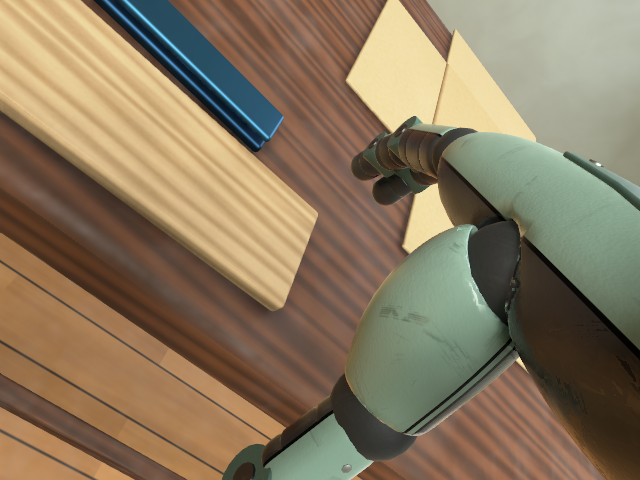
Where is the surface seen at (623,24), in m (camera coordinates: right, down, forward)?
(1.544, -1.096, 2.438)

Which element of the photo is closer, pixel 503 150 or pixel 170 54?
pixel 503 150

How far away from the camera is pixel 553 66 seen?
267.4 cm

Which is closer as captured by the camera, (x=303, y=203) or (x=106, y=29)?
(x=106, y=29)

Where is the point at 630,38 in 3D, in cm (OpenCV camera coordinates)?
(160.2, -104.0, 247.2)

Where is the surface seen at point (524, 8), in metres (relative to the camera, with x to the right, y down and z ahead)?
(1.073, -1.215, 2.515)

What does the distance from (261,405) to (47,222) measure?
158mm

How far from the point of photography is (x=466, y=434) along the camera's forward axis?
0.36 m

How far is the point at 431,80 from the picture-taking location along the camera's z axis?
550 millimetres

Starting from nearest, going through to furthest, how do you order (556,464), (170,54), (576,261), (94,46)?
(576,261)
(94,46)
(170,54)
(556,464)

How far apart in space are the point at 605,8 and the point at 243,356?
288.6 centimetres

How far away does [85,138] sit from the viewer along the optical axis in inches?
8.82

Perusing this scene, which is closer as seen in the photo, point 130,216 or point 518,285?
point 518,285

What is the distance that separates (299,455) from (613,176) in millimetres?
75

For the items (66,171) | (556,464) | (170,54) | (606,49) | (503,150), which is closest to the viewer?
(503,150)

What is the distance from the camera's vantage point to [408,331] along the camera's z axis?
80 mm

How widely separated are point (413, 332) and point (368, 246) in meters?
0.29

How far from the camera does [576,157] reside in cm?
8.5

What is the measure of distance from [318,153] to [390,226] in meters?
0.09

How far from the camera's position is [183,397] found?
1058mm

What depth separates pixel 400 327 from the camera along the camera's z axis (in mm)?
81

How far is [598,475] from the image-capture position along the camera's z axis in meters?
0.49

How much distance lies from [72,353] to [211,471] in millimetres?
389
